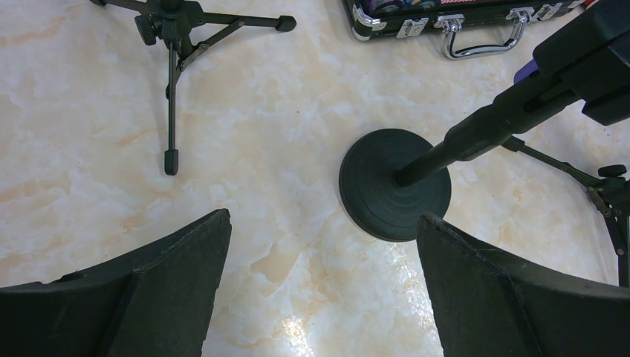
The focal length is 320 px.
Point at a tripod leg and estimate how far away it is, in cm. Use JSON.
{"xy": [171, 155], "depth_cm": 26.9}
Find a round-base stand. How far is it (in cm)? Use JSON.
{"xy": [385, 206], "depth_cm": 29.1}
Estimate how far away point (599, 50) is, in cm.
10.0
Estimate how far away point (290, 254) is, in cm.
27.9
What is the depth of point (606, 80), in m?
0.104
